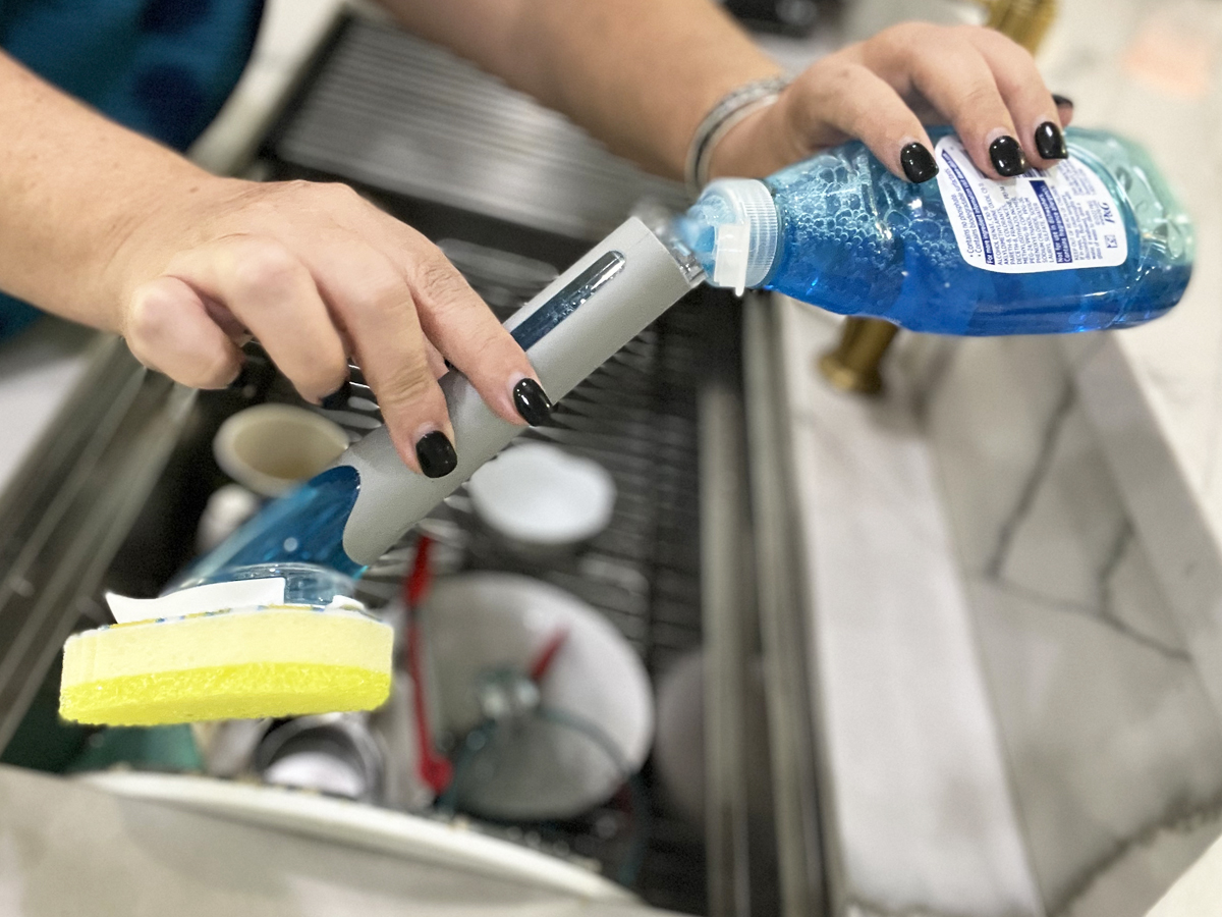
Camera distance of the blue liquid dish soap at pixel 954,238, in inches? 14.4 in from the camera.
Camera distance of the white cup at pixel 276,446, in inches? 24.9 in from the camera.
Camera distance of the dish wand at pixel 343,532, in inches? 14.0 in from the camera.
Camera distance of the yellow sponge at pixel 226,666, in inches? 12.3 in from the camera.
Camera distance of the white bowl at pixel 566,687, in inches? 26.4 in from the camera.
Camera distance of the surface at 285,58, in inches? 29.7 in from the camera.
